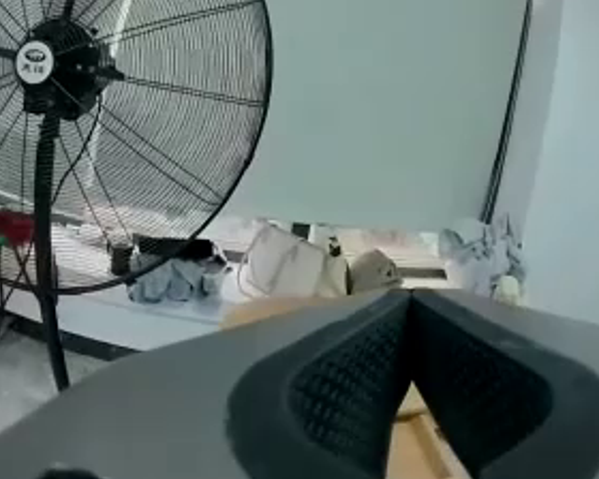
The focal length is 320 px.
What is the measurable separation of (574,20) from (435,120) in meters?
0.831

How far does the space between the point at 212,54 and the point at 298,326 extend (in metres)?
0.581

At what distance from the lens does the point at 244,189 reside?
127.6cm

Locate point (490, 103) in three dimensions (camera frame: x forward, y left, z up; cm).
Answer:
(121.6, -87.4, 60.3)

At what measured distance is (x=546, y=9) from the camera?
91.3cm

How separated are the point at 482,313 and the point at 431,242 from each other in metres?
1.701

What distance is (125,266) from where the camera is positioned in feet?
3.827

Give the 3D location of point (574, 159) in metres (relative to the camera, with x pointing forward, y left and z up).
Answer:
(1.079, -1.222, 0.292)

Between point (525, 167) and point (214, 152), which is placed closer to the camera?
point (214, 152)

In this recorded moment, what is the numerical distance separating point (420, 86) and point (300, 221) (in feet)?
2.488

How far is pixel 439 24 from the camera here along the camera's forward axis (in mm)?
1061

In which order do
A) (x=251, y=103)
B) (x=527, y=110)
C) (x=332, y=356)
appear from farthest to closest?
(x=527, y=110) → (x=251, y=103) → (x=332, y=356)

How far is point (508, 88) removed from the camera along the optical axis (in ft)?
3.901

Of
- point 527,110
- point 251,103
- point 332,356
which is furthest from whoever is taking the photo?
point 527,110

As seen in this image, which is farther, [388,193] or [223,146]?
[388,193]

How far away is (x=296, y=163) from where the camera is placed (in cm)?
125.7

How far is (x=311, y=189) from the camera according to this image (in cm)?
130.5

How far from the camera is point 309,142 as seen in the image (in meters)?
1.228

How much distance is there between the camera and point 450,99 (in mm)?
1198

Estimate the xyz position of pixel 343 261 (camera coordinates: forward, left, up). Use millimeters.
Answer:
(1160, -149, -81)

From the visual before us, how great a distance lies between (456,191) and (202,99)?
1.226 m

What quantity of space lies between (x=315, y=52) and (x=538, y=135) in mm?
1024
